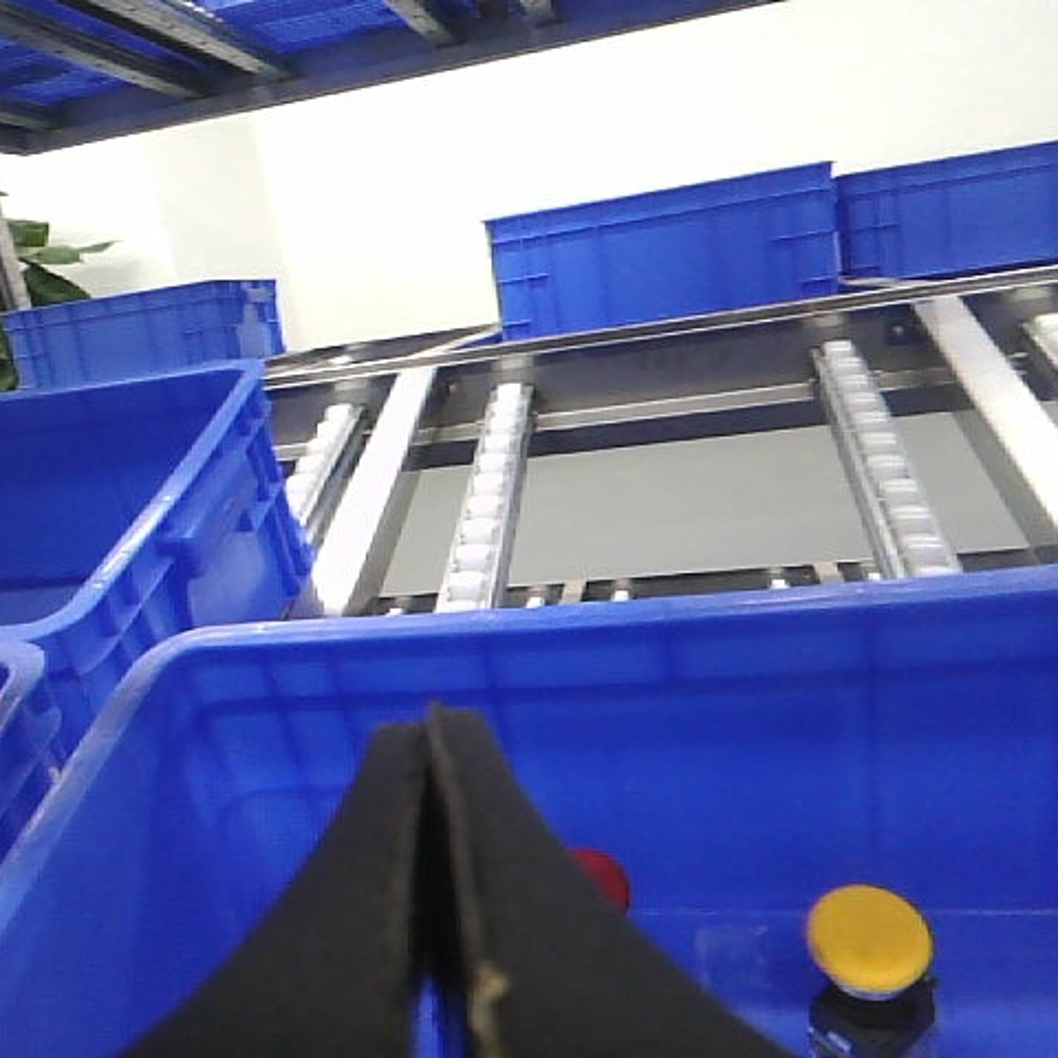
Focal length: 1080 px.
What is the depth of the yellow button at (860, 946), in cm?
38.0
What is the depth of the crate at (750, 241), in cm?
132.5
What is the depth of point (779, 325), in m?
1.022
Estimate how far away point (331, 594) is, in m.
0.750
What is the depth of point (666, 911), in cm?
47.5
